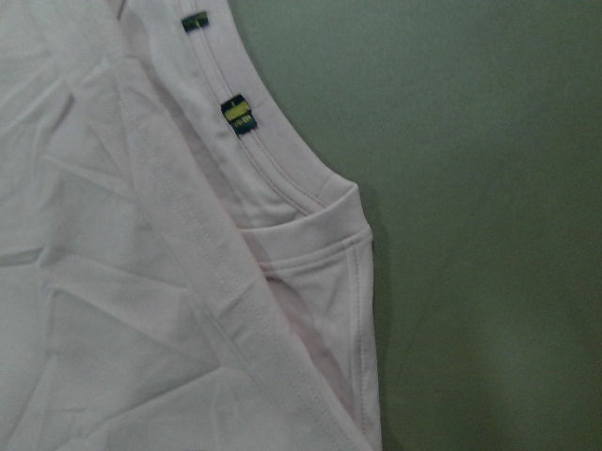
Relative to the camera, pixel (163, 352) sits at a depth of 8.1 inches.
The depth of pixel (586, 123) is 7.1 inches.
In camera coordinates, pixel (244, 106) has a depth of 7.9 inches.
